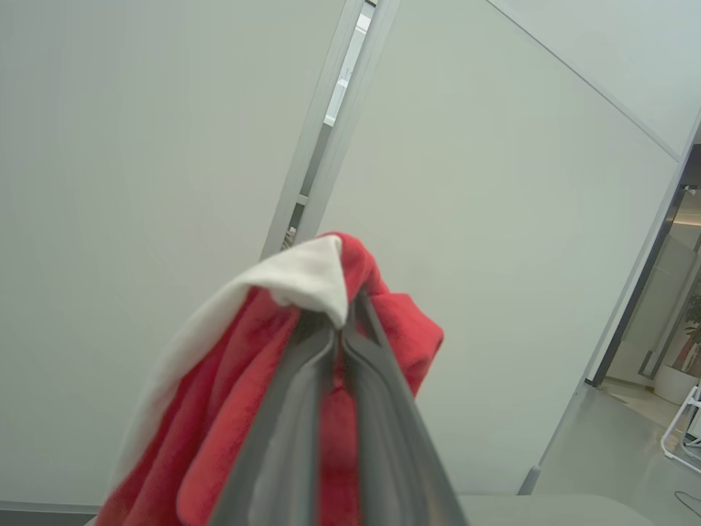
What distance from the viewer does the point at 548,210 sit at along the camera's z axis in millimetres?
889

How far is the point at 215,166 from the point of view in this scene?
583 mm

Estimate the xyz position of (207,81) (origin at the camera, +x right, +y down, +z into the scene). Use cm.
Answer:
(-22.7, -28.8, 54.6)

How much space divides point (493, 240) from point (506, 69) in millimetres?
362

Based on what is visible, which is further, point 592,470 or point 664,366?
point 664,366

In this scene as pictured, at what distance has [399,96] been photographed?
67.7cm

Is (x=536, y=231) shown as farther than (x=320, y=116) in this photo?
Yes

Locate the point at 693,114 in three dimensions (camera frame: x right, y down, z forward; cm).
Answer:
(100.1, -43.4, 105.6)

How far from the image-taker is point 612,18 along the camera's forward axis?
2.805 feet

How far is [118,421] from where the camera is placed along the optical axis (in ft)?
2.032

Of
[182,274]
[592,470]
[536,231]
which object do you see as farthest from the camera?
[592,470]

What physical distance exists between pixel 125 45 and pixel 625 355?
4633 millimetres

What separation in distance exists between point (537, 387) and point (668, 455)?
226.5 cm

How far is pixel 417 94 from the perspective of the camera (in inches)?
27.18

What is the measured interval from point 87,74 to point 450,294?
30.91 inches

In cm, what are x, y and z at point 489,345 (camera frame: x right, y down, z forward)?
(35.0, 20.8, 92.5)

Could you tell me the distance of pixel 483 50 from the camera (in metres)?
0.720

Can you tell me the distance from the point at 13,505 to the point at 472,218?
1085 millimetres

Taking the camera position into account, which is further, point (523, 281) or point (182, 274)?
point (523, 281)

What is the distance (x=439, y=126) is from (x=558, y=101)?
1.043 ft

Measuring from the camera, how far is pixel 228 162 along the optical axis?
59.0 cm

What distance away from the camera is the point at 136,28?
0.485m

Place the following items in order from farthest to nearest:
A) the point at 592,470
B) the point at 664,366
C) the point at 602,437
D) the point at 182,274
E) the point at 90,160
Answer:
the point at 664,366, the point at 602,437, the point at 592,470, the point at 182,274, the point at 90,160
